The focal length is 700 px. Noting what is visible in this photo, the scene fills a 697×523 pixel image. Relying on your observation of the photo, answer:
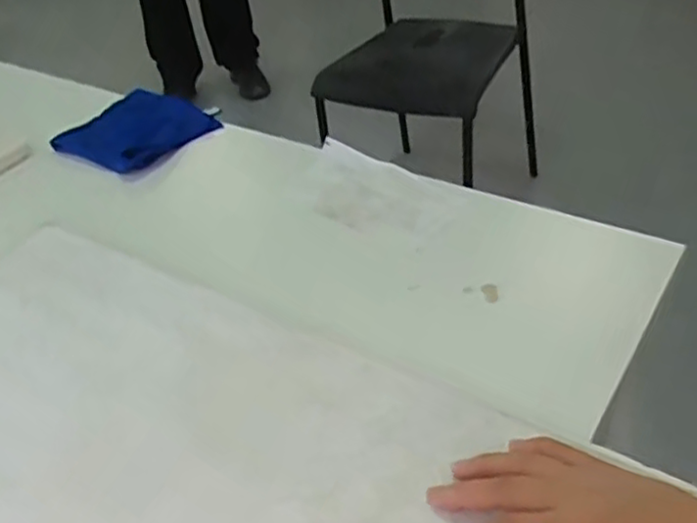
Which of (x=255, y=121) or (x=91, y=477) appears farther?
(x=255, y=121)

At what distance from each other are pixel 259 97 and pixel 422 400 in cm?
232.8

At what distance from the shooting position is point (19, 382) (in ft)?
1.655

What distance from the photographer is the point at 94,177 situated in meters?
0.738

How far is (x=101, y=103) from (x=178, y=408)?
535 millimetres

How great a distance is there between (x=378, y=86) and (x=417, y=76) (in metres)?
0.127

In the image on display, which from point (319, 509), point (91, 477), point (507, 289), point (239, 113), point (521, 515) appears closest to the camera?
point (521, 515)

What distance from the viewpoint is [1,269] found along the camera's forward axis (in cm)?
62.1

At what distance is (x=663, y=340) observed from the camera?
6.445 feet

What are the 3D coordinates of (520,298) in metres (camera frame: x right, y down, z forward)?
(0.134, 0.029, 0.543)

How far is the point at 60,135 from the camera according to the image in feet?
2.694

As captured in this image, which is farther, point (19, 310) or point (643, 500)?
point (19, 310)

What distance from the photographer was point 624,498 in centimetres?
35.6

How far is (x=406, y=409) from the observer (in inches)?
17.67

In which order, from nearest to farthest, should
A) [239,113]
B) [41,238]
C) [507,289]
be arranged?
[507,289], [41,238], [239,113]

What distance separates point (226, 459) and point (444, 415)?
14.0 centimetres

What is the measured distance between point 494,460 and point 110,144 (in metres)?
0.587

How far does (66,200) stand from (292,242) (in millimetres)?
252

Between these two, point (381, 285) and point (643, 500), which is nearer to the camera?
point (643, 500)

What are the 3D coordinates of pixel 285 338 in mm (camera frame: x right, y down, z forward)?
(-46, 56, 510)

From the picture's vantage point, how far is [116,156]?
0.769 m

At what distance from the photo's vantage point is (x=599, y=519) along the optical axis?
13.44 inches

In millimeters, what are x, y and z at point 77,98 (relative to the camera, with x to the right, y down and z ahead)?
(-346, -208, 890)
